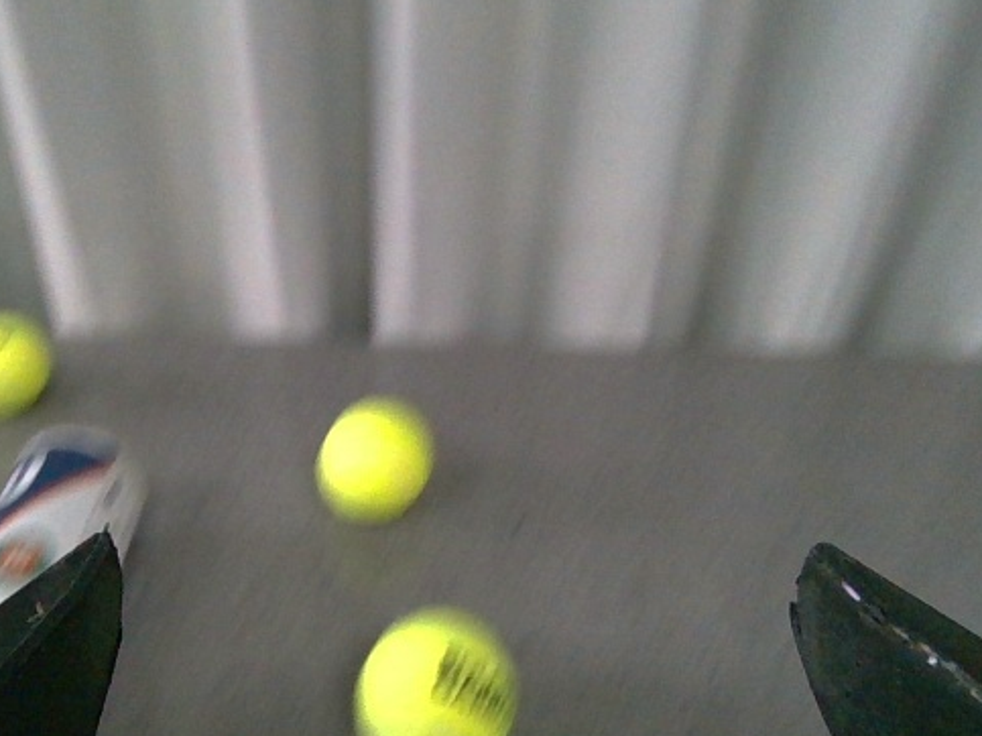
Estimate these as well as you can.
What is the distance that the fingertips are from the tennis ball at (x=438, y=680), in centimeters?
25.0cm
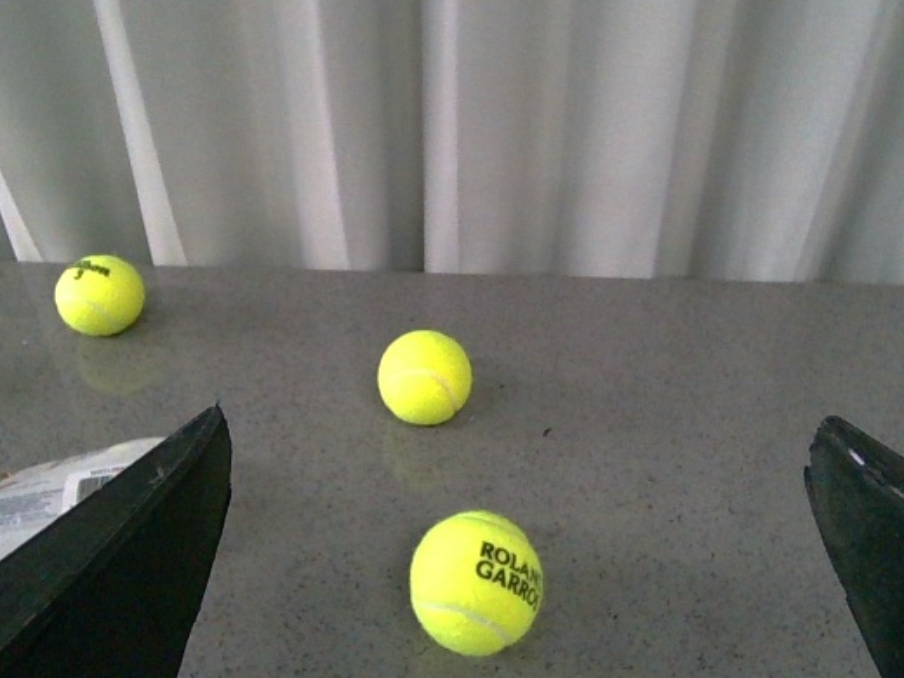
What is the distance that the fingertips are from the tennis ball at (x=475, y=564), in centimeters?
25.6cm
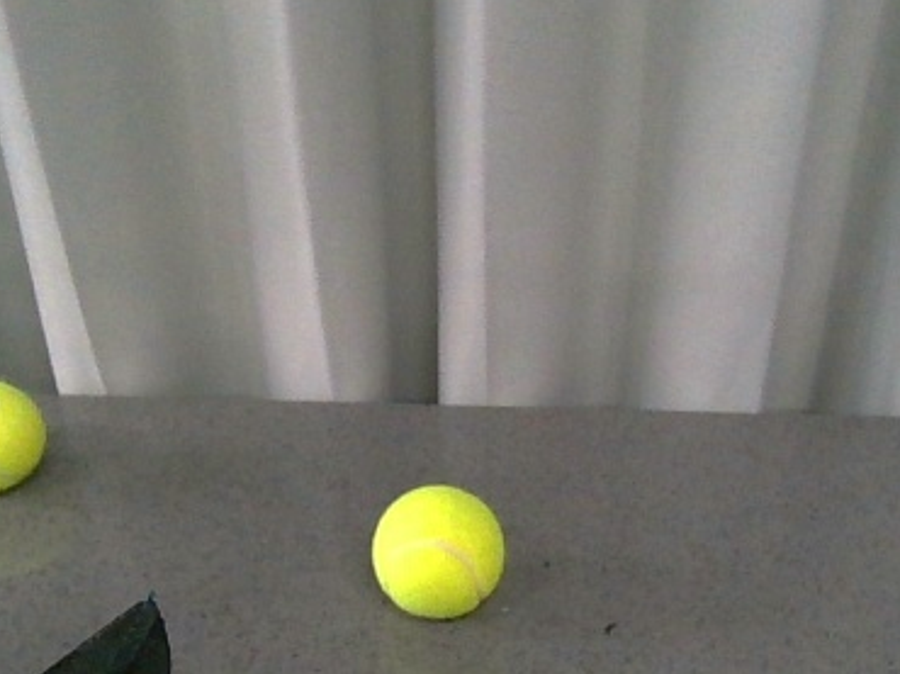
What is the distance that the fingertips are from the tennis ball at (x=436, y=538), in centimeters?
37.7cm
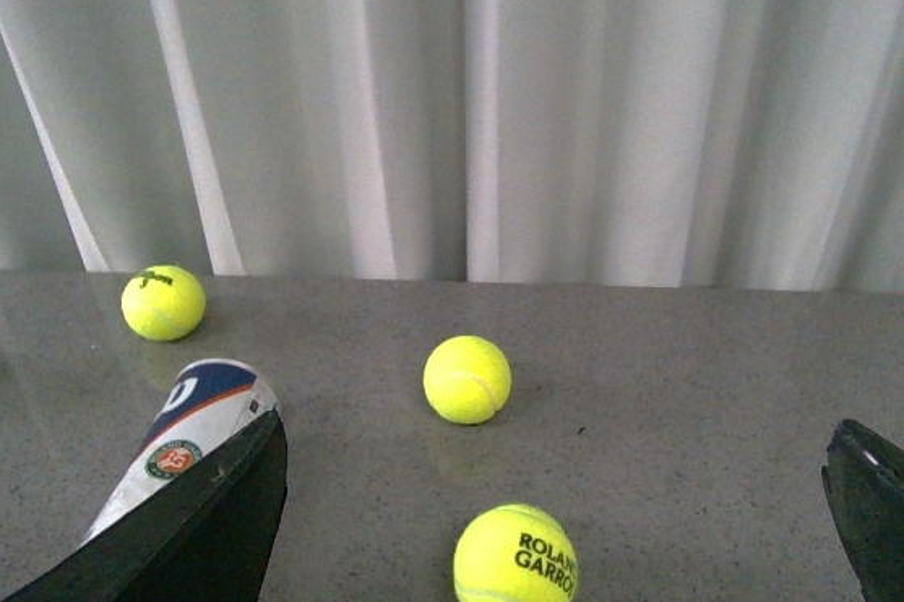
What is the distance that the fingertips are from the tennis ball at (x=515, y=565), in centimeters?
25.5cm
